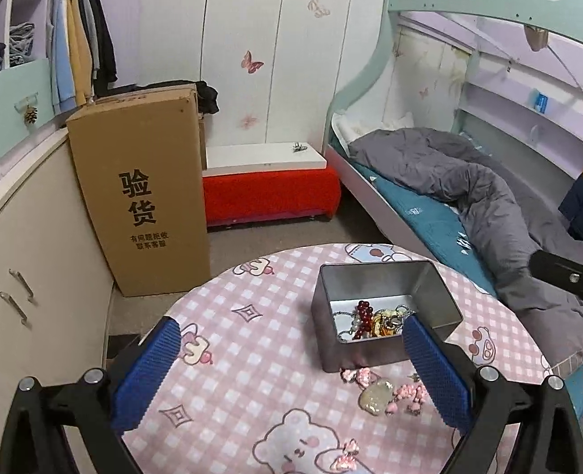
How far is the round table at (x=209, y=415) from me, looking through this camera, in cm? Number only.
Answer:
20.9
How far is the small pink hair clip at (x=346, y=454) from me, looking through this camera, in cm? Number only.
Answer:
18.8
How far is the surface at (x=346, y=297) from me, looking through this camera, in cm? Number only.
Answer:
32.6
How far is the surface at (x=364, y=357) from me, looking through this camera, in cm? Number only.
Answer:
24.1
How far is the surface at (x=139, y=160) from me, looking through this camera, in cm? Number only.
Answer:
76.3
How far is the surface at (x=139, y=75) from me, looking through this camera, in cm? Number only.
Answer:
109.9
